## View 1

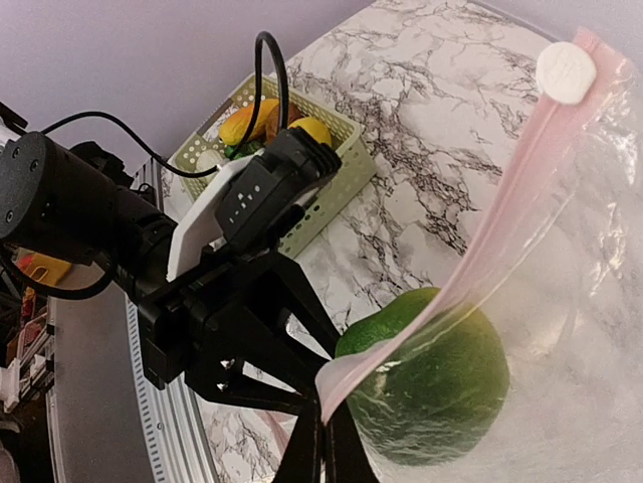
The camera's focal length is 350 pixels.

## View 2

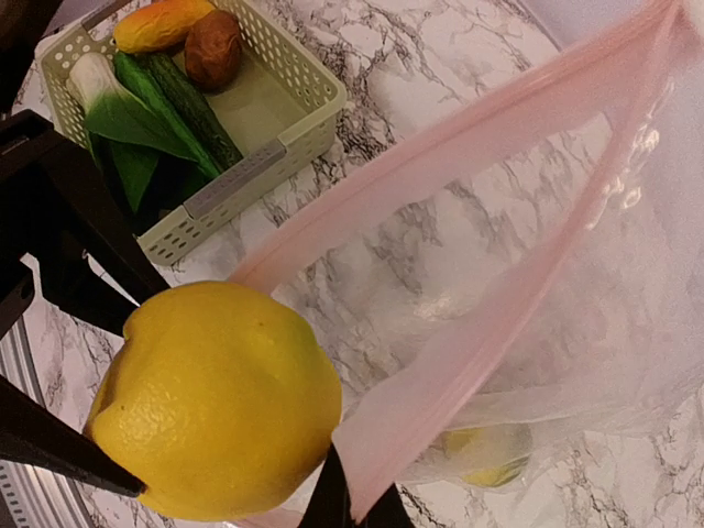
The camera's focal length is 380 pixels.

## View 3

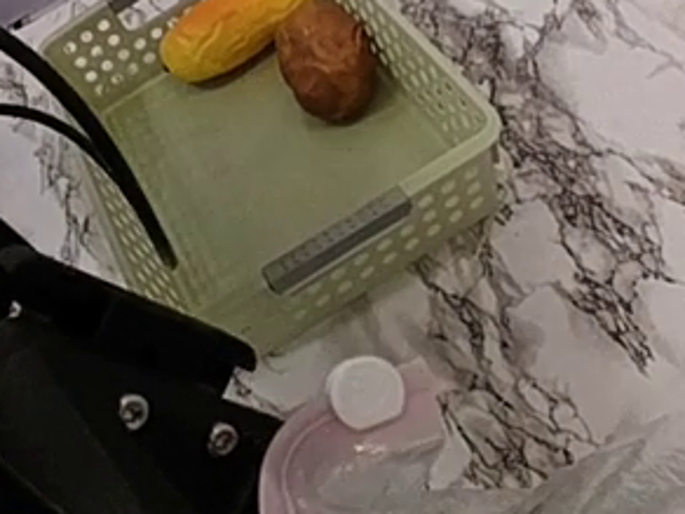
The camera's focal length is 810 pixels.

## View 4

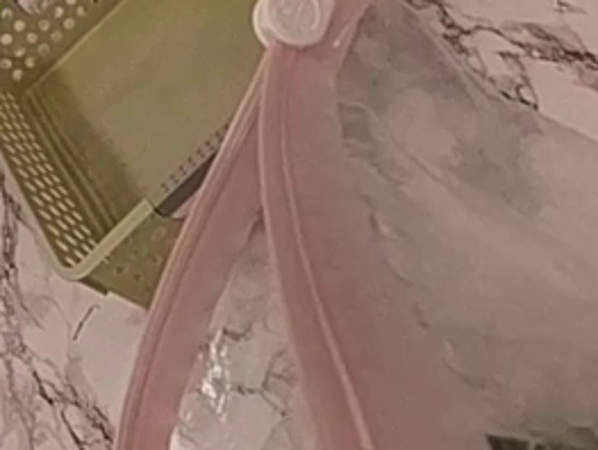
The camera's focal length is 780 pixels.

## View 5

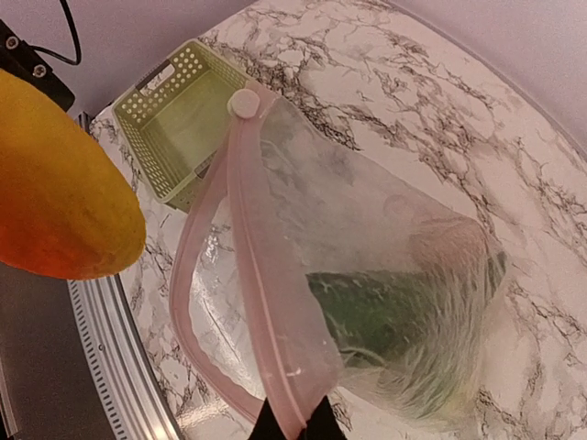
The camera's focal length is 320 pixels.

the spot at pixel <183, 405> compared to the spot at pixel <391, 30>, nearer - The spot at pixel <183, 405>.
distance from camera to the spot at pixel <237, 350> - 37 centimetres.
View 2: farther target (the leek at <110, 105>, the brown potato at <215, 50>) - The brown potato.
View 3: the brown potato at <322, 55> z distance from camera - 51 centimetres.
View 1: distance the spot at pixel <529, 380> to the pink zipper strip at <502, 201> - 18 centimetres.
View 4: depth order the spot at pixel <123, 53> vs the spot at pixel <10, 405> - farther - The spot at pixel <123, 53>.
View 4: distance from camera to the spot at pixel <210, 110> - 53 centimetres.
